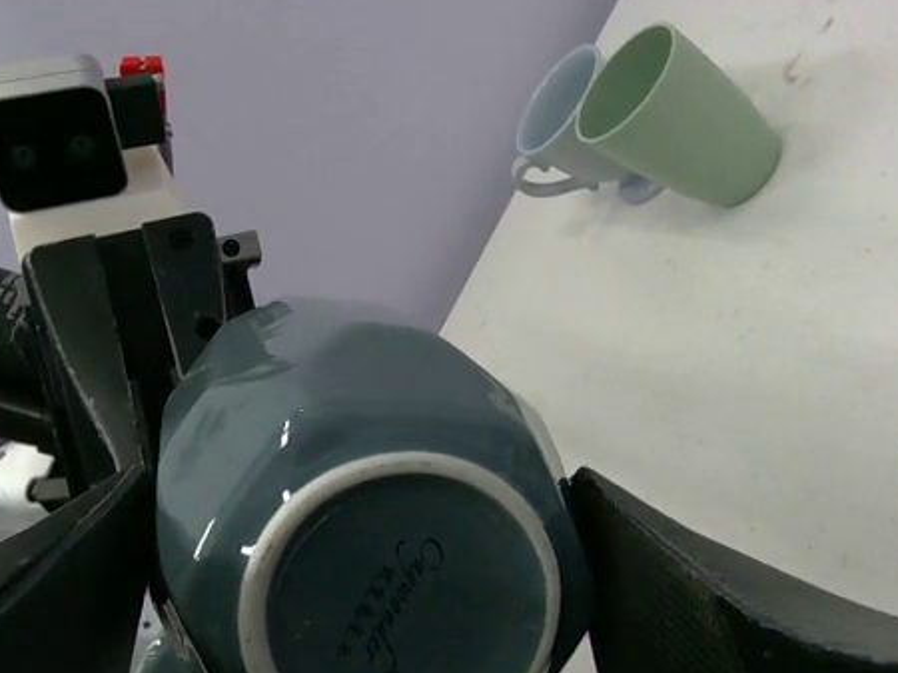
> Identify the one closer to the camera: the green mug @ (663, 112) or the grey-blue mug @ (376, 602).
grey-blue mug
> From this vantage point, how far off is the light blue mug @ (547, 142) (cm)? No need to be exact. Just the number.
54
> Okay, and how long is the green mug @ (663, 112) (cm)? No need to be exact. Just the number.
12
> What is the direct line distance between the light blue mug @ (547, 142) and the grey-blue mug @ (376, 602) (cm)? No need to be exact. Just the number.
49
